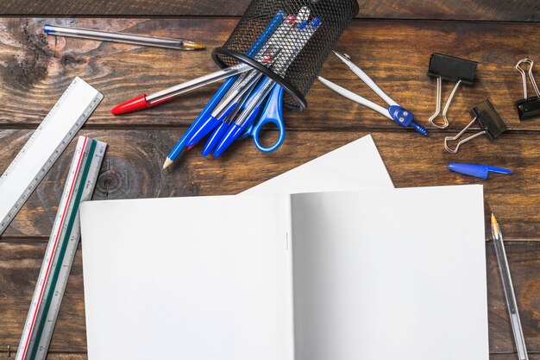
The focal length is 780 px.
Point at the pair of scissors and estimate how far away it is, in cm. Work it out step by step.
Location: (268, 119)
Opposite edges: (260, 150), (280, 85)
Size in pixels = √((280 - 260)² + (150 - 85)²) = 68 px
Actual size ≈ 5.9 cm
Distance from the camera = focal length · actual size / size in pixels = 780 · 5.9 / 68 = 67.7 cm
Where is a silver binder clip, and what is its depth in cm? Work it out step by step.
Location: (452, 75)
Opposite edges: (436, 127), (455, 57)
Size in pixels = √((455 - 436)² + (127 - 57)²) = 73 px
Actual size ≈ 6.5 cm
Distance from the camera = focal length · actual size / size in pixels = 780 · 6.5 / 73 = 69.5 cm
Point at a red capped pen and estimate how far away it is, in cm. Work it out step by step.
Location: (176, 91)
Opposite edges: (110, 111), (250, 66)
Size in pixels = √((250 - 110)² + (111 - 66)²) = 147 px
Actual size ≈ 13.0 cm
Distance from the camera = focal length · actual size / size in pixels = 780 · 13.0 / 147 = 69.0 cm
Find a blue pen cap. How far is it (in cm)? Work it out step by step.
Location: (476, 169)
Opposite edges: (448, 167), (511, 172)
Size in pixels = √((511 - 448)² + (172 - 167)²) = 63 px
Actual size ≈ 5.6 cm
Distance from the camera = focal length · actual size / size in pixels = 780 · 5.6 / 63 = 69.3 cm
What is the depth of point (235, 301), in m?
0.69
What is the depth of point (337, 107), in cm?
70.8
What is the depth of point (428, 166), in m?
0.70
